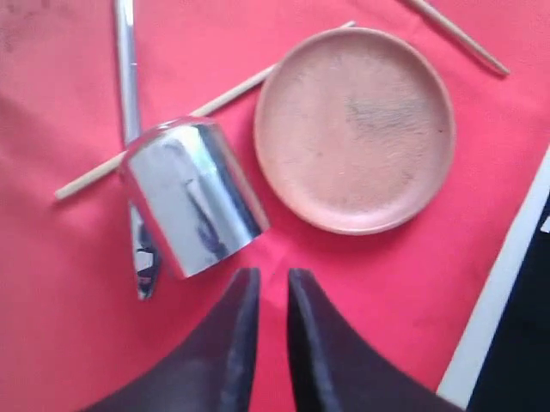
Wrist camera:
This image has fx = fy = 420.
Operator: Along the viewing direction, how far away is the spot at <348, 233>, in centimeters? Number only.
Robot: 29.0
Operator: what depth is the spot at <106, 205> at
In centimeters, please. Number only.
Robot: 27.7
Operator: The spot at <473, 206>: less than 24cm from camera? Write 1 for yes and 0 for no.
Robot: 0
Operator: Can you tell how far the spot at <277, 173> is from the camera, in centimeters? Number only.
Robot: 29.3
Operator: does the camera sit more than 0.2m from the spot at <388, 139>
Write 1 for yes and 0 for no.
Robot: 1
